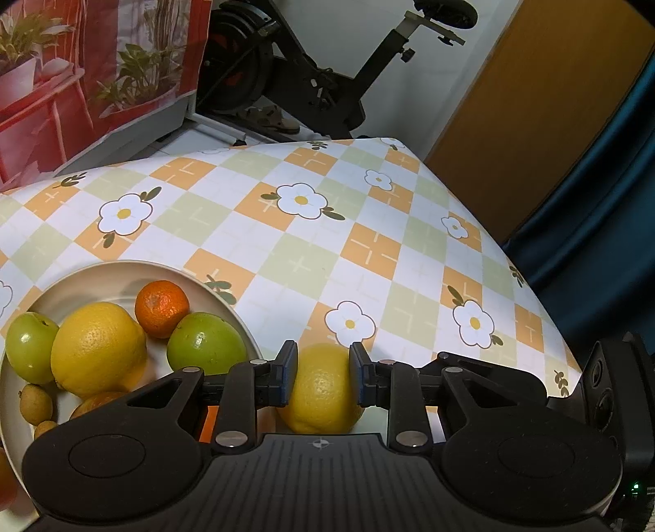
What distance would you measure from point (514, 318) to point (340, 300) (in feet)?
0.731

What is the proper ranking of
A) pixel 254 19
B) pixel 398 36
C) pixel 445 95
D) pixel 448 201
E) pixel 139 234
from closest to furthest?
pixel 139 234 < pixel 448 201 < pixel 398 36 < pixel 254 19 < pixel 445 95

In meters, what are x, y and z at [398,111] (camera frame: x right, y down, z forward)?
(0.334, -0.715, 1.163)

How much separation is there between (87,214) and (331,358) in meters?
0.265

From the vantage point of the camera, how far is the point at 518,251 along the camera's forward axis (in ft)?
2.470

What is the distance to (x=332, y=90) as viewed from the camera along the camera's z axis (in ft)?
3.031

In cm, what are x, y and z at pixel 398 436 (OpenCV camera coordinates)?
(1.8, 3.7, 6.2)

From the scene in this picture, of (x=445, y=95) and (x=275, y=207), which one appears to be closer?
(x=275, y=207)

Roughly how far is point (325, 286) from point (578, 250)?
66.3cm

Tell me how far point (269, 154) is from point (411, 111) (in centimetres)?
106.8

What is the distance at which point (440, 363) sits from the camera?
0.201 meters

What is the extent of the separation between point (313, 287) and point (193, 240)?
11.4 centimetres

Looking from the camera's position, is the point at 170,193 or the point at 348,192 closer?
the point at 170,193

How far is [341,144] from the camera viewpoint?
16.63 inches

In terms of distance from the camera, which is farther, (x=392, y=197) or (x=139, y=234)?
(x=392, y=197)

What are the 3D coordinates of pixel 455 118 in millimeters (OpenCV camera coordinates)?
(317, -376, 607)

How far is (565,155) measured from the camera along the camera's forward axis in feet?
1.681

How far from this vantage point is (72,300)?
0.167m

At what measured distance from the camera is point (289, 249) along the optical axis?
27.6cm

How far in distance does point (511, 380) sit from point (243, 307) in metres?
0.202

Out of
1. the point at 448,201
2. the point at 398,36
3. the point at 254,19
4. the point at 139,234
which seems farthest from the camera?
the point at 254,19

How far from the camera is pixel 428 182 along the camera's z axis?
1.395ft

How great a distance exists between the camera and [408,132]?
4.013 feet
